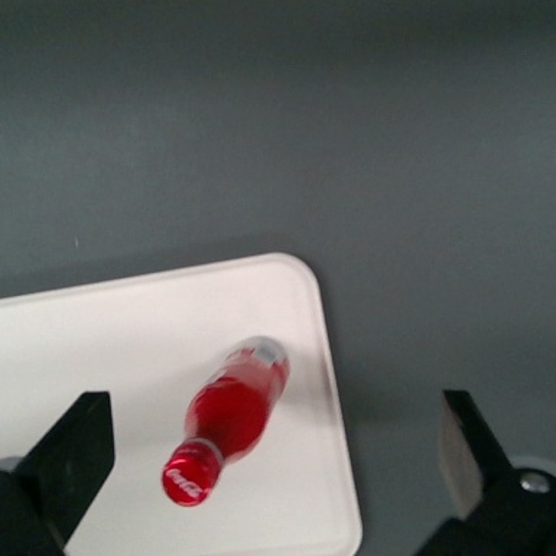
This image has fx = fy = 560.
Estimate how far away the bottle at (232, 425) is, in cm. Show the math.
True size ≈ 4.7 cm
Endpoints: (191, 404), (258, 438)
Size in the image = √((258 - 191)² + (438 - 404)²) = 75 px
Depth = focal length × true size / size in the image = 560 × 4.7 / 75 = 35.1 cm
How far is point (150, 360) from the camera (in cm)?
46.8
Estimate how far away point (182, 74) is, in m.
0.457
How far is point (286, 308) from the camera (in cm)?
45.5
